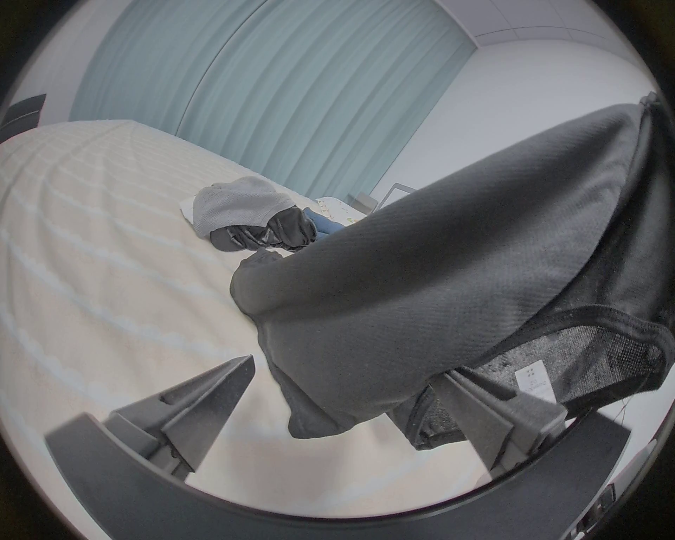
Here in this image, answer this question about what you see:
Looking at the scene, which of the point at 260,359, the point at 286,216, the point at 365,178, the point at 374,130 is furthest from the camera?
the point at 365,178

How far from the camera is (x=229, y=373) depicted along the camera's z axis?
0.229 ft

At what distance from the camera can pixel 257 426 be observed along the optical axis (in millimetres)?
124

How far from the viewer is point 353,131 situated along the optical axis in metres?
1.276

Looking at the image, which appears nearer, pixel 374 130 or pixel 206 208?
pixel 206 208

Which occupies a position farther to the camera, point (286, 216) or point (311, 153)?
point (311, 153)

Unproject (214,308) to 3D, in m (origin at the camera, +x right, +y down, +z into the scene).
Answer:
(-0.150, 0.048, 0.198)

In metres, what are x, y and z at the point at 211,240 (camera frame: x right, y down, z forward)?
(-0.218, -0.051, 0.280)

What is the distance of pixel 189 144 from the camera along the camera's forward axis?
74.3 cm

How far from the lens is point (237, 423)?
0.116 meters

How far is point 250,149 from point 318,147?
532 mm

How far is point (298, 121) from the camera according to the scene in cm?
112.8

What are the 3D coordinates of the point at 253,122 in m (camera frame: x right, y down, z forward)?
(-0.610, -1.090, 1.046)

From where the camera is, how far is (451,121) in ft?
3.230

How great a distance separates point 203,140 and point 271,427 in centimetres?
170.7

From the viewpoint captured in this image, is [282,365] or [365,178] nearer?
[282,365]

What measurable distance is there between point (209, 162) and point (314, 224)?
0.672m

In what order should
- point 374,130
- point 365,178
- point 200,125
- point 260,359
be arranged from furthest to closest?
point 365,178 > point 374,130 > point 200,125 > point 260,359

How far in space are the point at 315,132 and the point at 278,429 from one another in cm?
162.6

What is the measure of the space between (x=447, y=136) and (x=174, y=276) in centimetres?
160.2

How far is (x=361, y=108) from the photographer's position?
3.804 feet

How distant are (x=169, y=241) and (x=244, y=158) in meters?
1.335

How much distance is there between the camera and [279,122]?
1.098m
